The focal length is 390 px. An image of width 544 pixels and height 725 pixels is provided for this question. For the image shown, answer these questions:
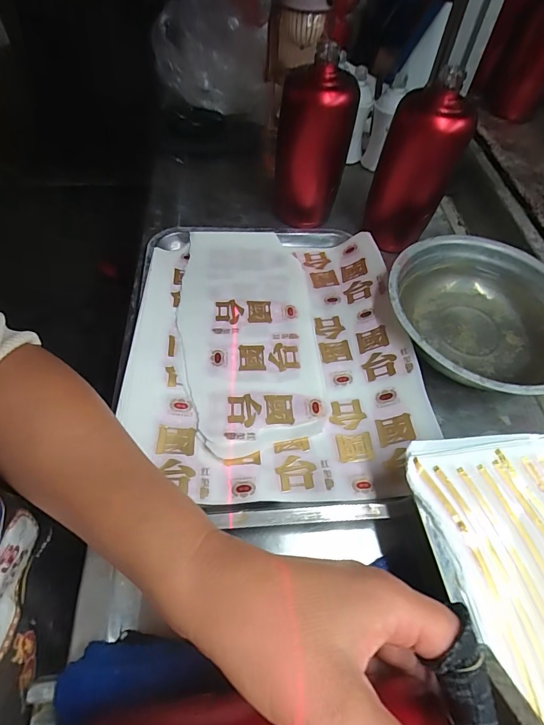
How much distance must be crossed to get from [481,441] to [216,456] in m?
0.21

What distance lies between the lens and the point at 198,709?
0.18m

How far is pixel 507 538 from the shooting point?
0.26 metres

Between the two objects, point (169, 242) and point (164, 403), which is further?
point (169, 242)

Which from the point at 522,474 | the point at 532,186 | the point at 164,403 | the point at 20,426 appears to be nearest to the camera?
the point at 20,426

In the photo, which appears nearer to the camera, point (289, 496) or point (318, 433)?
point (289, 496)

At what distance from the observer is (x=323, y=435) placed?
34.7 centimetres

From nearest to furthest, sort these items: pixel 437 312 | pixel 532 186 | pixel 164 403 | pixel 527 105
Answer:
pixel 164 403
pixel 437 312
pixel 532 186
pixel 527 105

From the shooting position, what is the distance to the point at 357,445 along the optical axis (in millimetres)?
344

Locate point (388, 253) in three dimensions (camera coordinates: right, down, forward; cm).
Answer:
(15.0, -14.1, 49.9)

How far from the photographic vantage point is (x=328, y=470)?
1.084ft

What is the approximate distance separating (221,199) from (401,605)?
0.54 meters

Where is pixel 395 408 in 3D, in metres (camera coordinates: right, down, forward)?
(0.113, 0.041, 0.353)

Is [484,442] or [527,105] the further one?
[527,105]

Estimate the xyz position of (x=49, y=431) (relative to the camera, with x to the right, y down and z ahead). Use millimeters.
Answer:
(-126, 39, 219)

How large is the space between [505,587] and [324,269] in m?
0.35

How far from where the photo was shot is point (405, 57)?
2.197ft

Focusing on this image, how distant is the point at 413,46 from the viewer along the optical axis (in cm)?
65.6

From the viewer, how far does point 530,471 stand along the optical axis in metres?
0.28

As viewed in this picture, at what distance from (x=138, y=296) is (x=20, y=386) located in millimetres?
207

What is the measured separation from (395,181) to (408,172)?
0.02 metres

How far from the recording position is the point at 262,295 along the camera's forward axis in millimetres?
436

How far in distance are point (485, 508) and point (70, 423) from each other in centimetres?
27.8
